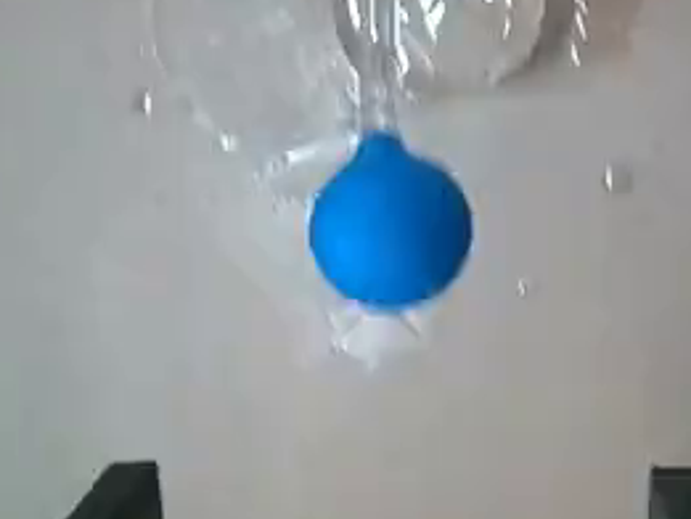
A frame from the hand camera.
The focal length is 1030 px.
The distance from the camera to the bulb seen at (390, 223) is 8.1 inches.
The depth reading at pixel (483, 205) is 16.5 inches.
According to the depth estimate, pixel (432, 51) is 16.2 inches from the camera.
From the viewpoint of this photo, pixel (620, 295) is 15.6 inches away.
